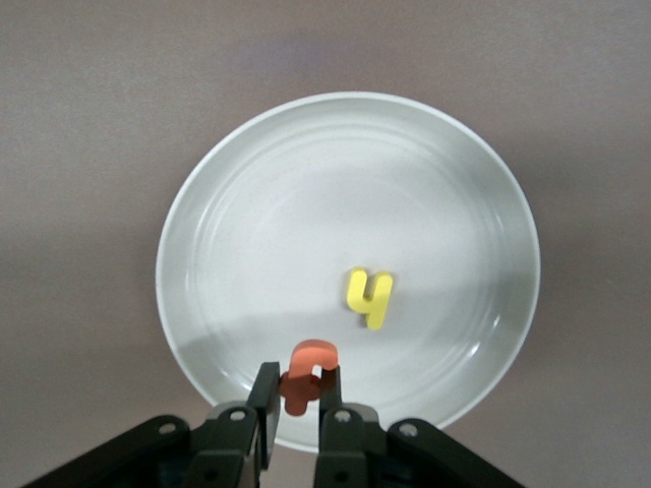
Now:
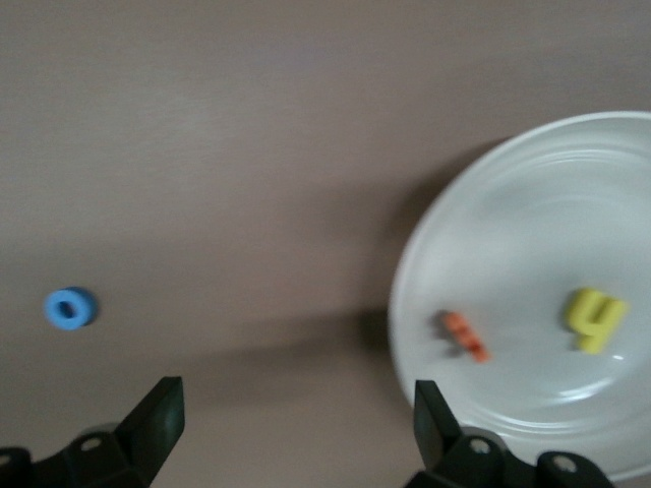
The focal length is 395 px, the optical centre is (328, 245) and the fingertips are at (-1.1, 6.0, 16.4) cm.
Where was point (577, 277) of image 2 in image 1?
[348, 256]
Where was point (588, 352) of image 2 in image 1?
[372, 328]
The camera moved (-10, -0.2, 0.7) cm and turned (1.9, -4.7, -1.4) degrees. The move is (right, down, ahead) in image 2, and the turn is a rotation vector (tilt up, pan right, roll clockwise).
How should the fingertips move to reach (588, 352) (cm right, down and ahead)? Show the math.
In image 1: (372, 328)
Lens distortion: small
Corrected for the turn = (372, 328) rotated by (-1.9, 4.7, 1.4) degrees = (403, 344)
Shift in x = 403 - 588 = -185 px
Pixels from centre = 403 - 328 = 75 px
Depth = (focal length * move right - pixels from centre * move ahead) / shift = (395 * (-10) - 75 * 0.7) / (-185) = (-3950 - 52.5) / (-185) = -4002.5 / (-185) = 21.6 cm
Right of the camera ≈ 14.4 cm
Down from the camera ≈ 5.9 cm
From the fingertips = (right, down, depth) - fingertips = (14.4, 5.9, 21.6) - (-1.1, 6.0, 16.4) = (15.5, -0.1, 5.2) cm
Would the fingertips close on that exact spot? no
